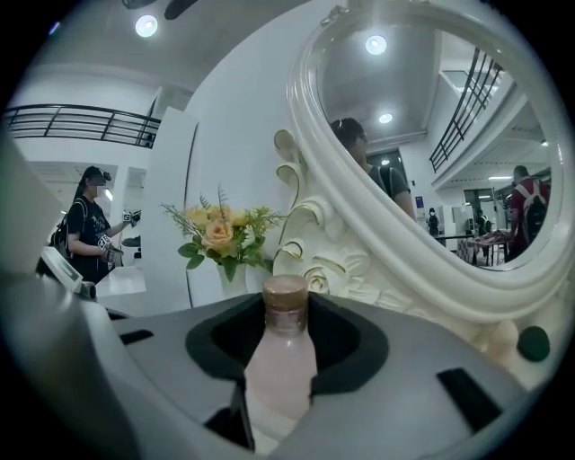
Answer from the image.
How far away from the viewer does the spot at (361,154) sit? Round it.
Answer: Approx. 14 cm.
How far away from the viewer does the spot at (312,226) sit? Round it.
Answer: Approx. 17 cm.
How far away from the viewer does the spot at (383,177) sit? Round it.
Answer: Approx. 12 cm.
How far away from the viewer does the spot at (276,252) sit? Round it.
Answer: Approx. 20 cm.
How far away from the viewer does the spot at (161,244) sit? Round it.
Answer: Approx. 57 cm.
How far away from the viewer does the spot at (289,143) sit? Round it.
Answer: Approx. 18 cm.
